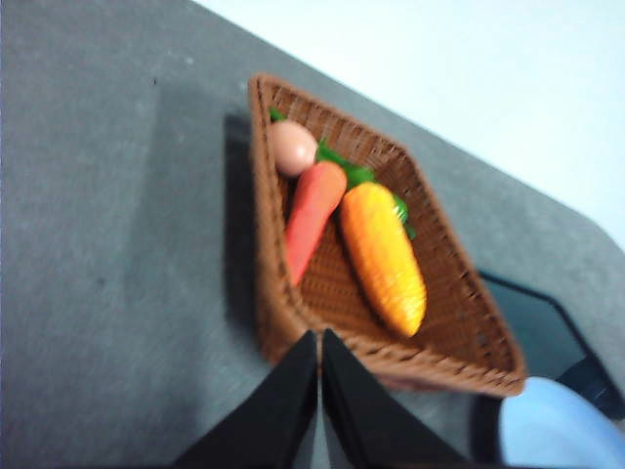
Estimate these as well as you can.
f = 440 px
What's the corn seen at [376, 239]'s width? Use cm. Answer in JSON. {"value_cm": 4.6}
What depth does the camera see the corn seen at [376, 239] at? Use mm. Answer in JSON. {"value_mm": 338}
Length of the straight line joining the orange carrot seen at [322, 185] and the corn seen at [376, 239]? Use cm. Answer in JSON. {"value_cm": 6.2}
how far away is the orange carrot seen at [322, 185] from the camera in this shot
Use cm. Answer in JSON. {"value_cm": 35.4}
